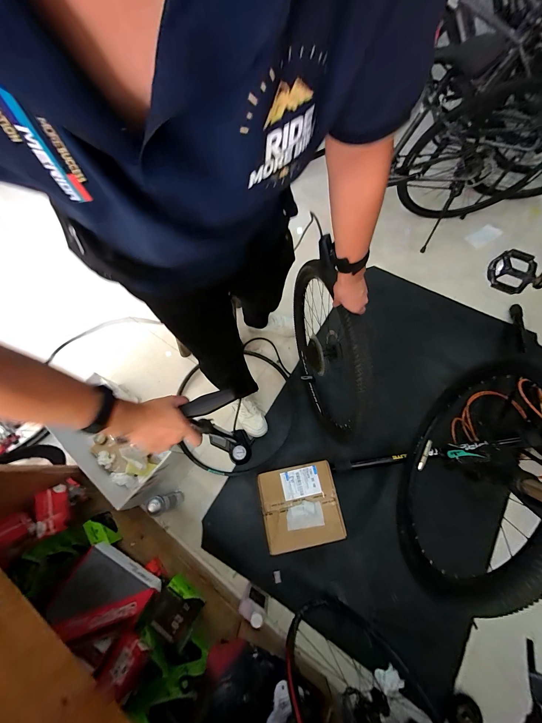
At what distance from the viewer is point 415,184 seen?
5.159 ft

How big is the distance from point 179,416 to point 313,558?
3.036ft

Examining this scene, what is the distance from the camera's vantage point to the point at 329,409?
1.08 m

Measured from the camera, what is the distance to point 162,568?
938mm

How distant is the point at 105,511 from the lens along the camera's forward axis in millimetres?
1013

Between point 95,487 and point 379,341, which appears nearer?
point 95,487

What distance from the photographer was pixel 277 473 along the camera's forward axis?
1.05 meters

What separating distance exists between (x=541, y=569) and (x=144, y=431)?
0.69m

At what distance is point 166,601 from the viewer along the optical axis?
83.9 cm

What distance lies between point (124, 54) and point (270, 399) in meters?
1.19

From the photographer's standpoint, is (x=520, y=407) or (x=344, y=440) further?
(x=520, y=407)

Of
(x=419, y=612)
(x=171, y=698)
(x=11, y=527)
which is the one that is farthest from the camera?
(x=419, y=612)

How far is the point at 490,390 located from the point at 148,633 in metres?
1.64

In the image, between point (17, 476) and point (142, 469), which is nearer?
point (17, 476)

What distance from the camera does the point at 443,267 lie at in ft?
5.23

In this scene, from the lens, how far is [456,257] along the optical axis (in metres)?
1.58

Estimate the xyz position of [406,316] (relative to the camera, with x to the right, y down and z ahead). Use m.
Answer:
(0.754, -0.250, 1.491)

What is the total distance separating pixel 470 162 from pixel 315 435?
1.50m

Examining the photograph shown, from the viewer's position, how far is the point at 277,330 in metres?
1.36

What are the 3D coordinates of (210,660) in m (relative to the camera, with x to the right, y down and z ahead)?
(-0.166, 0.824, 0.740)

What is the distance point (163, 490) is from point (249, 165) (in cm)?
125.6

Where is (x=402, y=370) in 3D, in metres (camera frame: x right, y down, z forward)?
(0.663, 0.046, 1.349)

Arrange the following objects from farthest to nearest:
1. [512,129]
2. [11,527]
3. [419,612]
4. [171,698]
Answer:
1. [512,129]
2. [419,612]
3. [11,527]
4. [171,698]
